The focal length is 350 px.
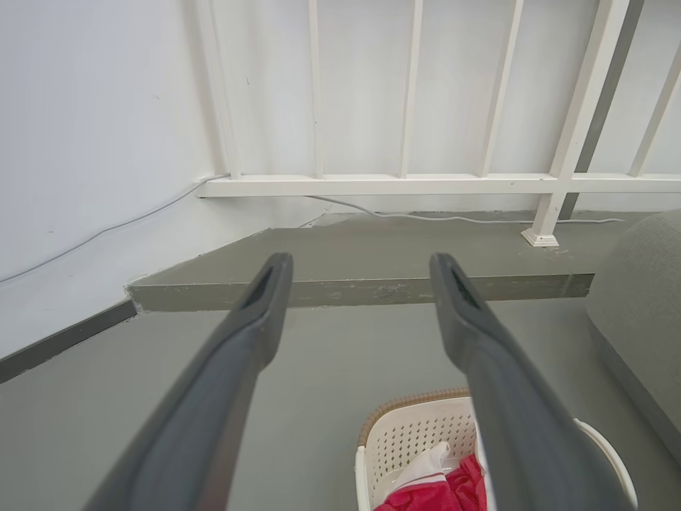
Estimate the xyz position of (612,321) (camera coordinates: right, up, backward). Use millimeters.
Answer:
(458, -112, -570)

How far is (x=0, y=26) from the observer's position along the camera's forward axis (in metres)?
0.46

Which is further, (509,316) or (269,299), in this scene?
(509,316)

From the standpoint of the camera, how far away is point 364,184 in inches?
31.38

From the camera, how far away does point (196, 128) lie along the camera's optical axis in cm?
71.8

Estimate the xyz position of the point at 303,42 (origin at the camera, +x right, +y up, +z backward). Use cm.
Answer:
(-8.7, 50.8, -81.2)

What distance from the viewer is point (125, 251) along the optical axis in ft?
2.37

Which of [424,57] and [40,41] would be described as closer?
[40,41]

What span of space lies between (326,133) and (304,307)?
49.1 centimetres

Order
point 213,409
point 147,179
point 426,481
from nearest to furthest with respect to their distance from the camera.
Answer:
point 213,409
point 426,481
point 147,179

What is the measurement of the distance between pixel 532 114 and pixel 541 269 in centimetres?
47.2

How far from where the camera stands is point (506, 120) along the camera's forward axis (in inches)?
38.27

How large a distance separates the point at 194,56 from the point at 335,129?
0.41 meters

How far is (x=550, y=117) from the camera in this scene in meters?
0.98

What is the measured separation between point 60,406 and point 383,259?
687 mm

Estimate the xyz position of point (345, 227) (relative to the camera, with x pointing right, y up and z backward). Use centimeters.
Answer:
(1.5, 8.0, -98.7)

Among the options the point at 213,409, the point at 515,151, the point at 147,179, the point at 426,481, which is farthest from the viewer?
the point at 515,151

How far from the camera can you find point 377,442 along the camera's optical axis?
1.416 feet

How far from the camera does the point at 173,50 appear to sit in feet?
2.07

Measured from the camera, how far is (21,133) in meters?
0.53

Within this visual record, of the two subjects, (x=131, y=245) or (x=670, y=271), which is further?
(x=131, y=245)

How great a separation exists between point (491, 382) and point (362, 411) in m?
0.58

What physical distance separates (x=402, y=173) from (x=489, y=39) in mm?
441
